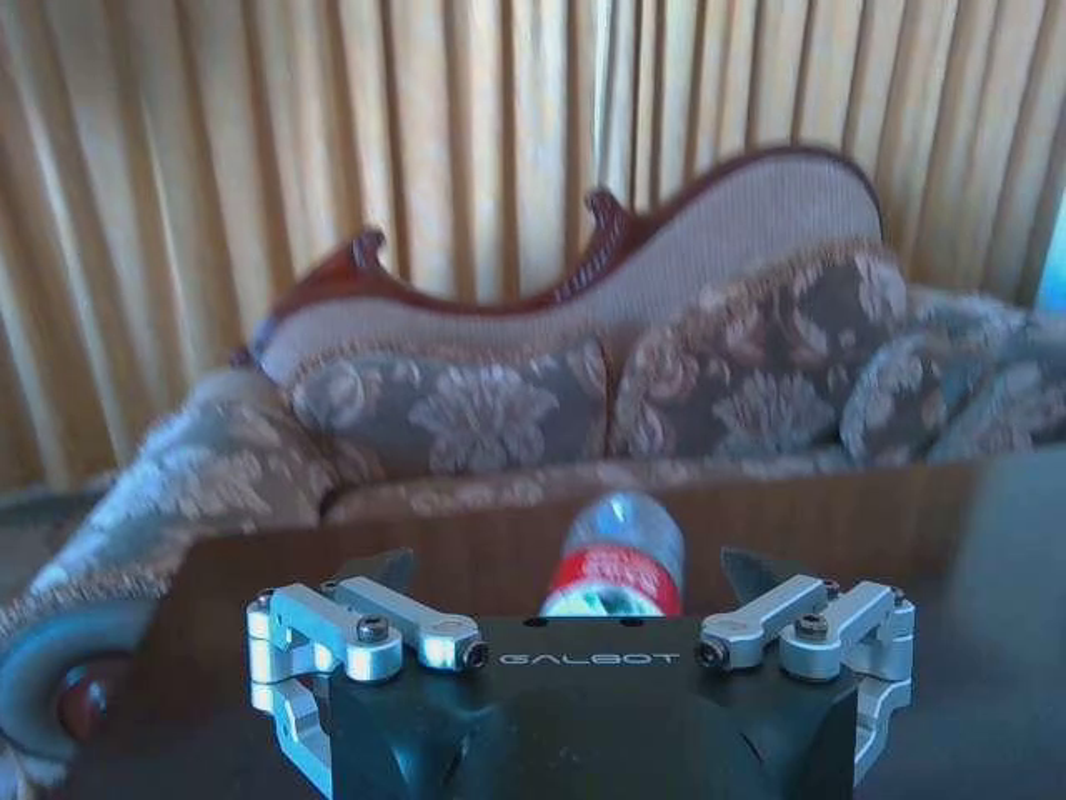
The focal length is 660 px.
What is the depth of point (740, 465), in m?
1.45
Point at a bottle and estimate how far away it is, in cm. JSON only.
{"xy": [623, 550], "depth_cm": 32.9}
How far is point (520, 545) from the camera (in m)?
0.43
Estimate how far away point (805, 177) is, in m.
1.66
